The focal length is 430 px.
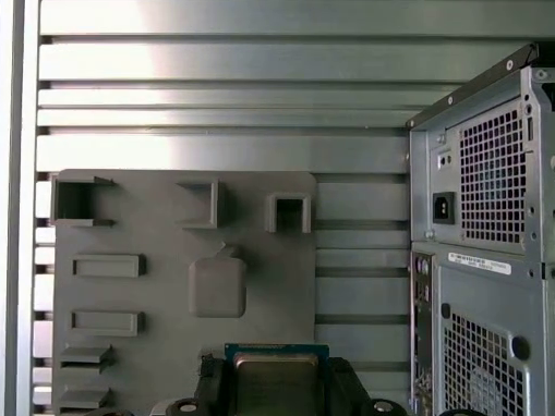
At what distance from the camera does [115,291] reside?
0.352 m

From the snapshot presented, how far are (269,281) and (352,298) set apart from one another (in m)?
0.072

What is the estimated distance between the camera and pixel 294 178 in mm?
363

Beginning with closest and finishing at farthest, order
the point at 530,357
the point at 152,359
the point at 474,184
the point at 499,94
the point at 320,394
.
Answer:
the point at 320,394 < the point at 530,357 < the point at 499,94 < the point at 474,184 < the point at 152,359

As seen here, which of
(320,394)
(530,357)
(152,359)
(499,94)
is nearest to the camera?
(320,394)

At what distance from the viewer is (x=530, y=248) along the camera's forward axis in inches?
8.14

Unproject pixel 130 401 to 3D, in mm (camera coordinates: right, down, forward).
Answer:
(-123, 161, 351)

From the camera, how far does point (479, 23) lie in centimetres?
37.8

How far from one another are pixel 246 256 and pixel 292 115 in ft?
0.411

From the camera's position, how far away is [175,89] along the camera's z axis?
0.365 metres

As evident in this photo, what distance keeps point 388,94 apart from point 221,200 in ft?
0.558

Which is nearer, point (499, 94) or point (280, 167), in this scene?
point (499, 94)

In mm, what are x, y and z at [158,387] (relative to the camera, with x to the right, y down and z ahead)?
(-99, 149, 353)

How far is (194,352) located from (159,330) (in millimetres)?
34

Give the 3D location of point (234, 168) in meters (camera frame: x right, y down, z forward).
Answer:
(-0.036, -0.034, 0.365)

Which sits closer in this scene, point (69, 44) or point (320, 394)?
point (320, 394)

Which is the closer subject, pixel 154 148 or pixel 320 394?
pixel 320 394

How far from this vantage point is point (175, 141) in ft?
1.192

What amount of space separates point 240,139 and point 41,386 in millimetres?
271

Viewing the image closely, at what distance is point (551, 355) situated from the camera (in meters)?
0.197

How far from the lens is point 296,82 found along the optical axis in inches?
14.55

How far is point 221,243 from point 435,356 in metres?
0.181

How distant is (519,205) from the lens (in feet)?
0.774
